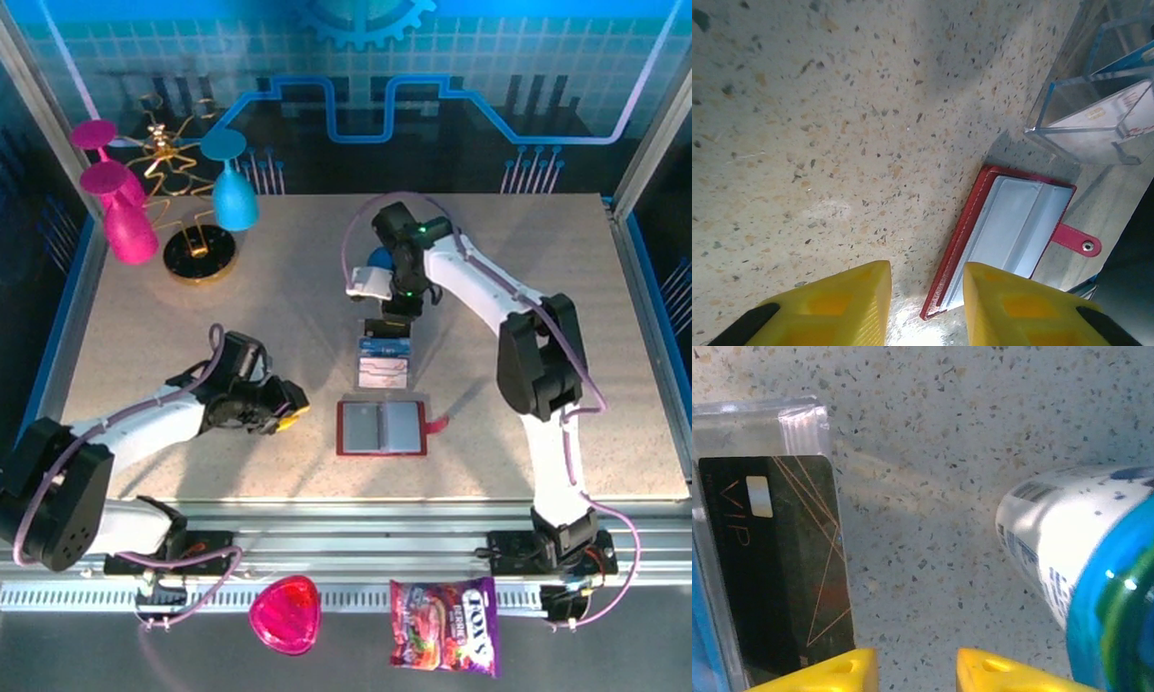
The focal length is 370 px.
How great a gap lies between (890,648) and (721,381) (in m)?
0.13

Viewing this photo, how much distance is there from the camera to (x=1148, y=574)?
6.6 cm

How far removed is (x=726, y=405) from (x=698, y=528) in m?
0.06

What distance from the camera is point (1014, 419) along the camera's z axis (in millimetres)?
156

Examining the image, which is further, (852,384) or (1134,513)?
(852,384)

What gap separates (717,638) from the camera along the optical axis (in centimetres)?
10.1

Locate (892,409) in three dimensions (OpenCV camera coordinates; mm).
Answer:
(-12, -43, 145)

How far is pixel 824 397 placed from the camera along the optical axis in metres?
0.14

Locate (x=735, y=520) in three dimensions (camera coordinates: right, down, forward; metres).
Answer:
(-0.048, 0.000, 0.094)

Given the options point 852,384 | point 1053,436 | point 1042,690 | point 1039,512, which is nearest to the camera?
point 1042,690

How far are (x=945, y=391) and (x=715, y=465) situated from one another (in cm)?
9.2

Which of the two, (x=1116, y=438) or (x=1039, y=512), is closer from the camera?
(x=1039, y=512)

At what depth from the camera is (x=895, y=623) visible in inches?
6.63

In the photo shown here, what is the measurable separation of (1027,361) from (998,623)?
11.8 centimetres

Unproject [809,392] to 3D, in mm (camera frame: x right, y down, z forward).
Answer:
(-43, -47, 138)

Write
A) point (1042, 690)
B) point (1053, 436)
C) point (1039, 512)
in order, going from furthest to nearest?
point (1053, 436)
point (1039, 512)
point (1042, 690)

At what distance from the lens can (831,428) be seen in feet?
0.47

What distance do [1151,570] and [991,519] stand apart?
0.10 meters

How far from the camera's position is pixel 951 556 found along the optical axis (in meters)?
0.17

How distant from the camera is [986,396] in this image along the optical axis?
151 mm

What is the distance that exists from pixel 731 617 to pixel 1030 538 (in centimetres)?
9.2

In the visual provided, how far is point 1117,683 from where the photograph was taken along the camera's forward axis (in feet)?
0.23

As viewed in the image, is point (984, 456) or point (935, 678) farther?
point (935, 678)
